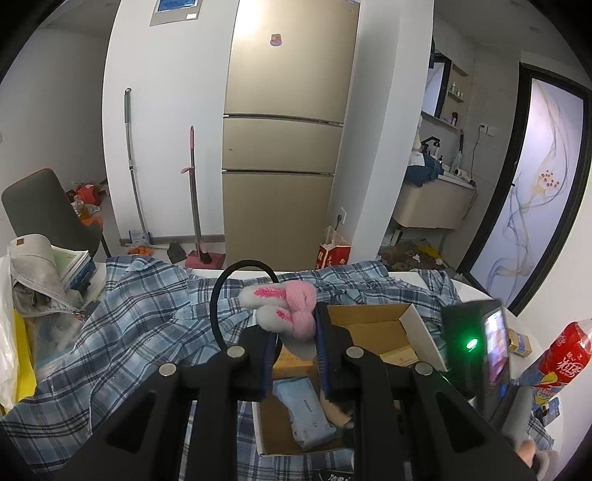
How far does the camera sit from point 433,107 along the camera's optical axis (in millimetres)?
1368

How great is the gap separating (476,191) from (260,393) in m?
1.984

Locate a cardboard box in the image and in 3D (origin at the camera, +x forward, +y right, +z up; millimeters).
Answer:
(414, 326), at (297, 180, -116)

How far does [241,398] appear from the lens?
0.065m

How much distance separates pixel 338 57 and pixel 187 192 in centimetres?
123.1

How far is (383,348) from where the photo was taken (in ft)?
0.947

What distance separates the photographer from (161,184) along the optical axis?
4.282 feet

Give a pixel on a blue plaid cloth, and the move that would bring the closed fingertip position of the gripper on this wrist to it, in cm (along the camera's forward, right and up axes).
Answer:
(130, 318), offset (10.5, -22.3, -5.8)

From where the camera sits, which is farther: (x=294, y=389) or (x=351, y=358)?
(x=294, y=389)

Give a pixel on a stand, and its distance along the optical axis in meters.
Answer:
[481, 340], 0.094 meters

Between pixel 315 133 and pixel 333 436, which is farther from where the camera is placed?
pixel 315 133

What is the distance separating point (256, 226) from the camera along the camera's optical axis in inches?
43.67

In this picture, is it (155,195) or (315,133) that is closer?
(315,133)

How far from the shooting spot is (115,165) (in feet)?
3.654

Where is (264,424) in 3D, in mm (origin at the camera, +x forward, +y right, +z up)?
(187, -34, -185)

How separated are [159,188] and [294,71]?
1.149m

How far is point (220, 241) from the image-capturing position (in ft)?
5.329

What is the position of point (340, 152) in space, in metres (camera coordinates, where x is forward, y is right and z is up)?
(1.473, 0.314, 0.680)

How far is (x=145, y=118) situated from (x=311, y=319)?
157.5cm

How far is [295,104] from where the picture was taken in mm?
799

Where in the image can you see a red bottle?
[562,352]
